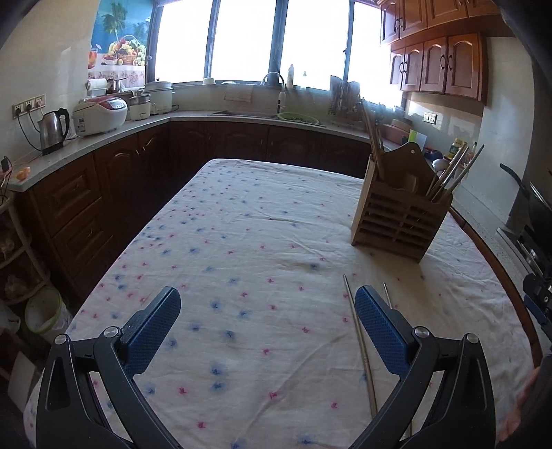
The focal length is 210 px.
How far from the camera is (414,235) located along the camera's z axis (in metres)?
0.290

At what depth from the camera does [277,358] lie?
0.174 metres

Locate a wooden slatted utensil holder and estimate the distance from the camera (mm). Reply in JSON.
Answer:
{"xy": [400, 214], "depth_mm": 281}

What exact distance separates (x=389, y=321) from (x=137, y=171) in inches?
52.36

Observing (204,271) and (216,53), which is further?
(216,53)

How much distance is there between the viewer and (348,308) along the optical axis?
0.228m

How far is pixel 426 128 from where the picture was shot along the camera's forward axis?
1.259 m

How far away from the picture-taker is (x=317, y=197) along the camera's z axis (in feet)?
1.525

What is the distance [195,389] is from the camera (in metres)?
0.137

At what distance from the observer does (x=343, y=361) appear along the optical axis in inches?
6.77

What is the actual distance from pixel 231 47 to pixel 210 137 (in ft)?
3.740

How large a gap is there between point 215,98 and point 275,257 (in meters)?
1.855

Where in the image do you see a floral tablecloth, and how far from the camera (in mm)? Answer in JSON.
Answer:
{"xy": [242, 242], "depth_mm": 312}

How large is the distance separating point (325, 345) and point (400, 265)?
204 millimetres

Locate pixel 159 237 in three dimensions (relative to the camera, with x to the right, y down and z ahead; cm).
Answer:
(-16.2, 1.6, 30.0)

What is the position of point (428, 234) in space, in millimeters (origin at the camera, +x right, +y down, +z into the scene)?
(270, 12, 277)

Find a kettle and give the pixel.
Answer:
(52,130)

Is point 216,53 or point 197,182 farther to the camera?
point 216,53

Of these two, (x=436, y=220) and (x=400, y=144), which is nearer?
(x=436, y=220)

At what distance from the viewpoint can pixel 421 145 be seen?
3.340ft
